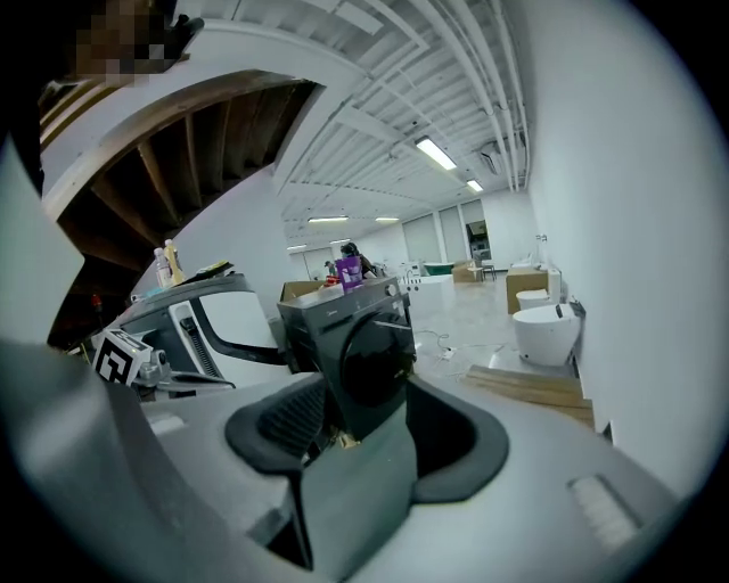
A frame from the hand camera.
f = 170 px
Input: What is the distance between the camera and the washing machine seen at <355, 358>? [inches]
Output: 30.3 inches
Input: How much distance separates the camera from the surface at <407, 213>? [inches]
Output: 207.2 inches
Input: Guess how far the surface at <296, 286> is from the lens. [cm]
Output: 158.3 centimetres
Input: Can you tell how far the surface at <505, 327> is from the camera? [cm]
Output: 195.4 centimetres
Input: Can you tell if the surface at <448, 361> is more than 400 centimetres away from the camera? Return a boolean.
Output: false
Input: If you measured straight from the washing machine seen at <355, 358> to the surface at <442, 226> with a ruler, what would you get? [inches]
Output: 218.9 inches
